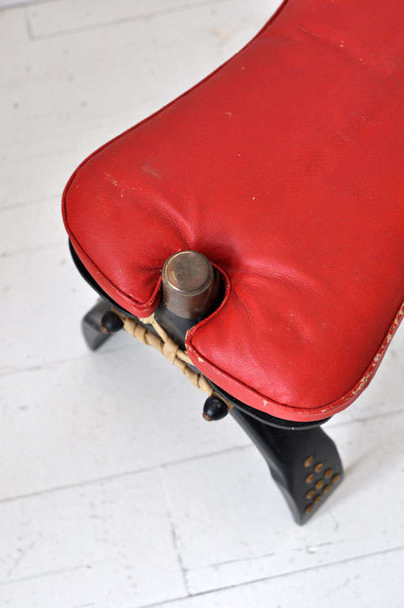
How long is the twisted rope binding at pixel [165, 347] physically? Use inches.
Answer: 5 inches
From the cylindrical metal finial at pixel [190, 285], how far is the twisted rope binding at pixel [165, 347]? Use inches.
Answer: 5 inches
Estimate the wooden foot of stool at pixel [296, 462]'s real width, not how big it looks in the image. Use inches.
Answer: 3 inches
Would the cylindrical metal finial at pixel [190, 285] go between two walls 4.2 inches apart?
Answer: Yes
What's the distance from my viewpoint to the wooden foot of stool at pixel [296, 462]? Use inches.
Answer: 45 inches
